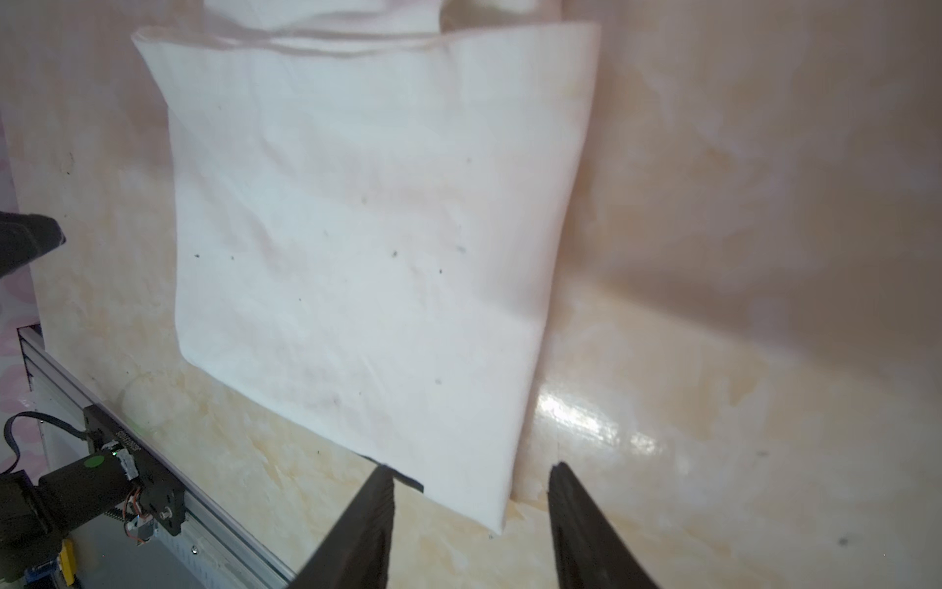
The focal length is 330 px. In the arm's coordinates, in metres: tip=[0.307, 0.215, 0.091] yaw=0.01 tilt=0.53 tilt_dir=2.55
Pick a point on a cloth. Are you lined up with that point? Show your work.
Cloth: pixel (374, 162)
Going straight down, the gripper lands at: (530, 378)
Offset right in the image ≈ -0.070 m
Offset up in the image ≈ 0.095 m
Image right, in the arm's axes = (cos(yaw), sin(yaw)) = (cos(0.01), sin(0.01)) = (1.000, 0.010)
Image up, in the arm's axes = (-sin(yaw), cos(yaw)) = (-0.010, 1.000)
Move = offset right * image right + offset up * image up = -0.070 * (1.000, 0.010) + 0.095 * (-0.010, 1.000) = (-0.071, 0.094) m
Goal = tip + move = (0.307, 0.215) + (-0.071, 0.094) = (0.236, 0.309) m
Length of the move = sqrt((-0.071)^2 + 0.094^2) = 0.118 m
Lined up (within 0.02 m)? 0.118 >= 0.02, so no
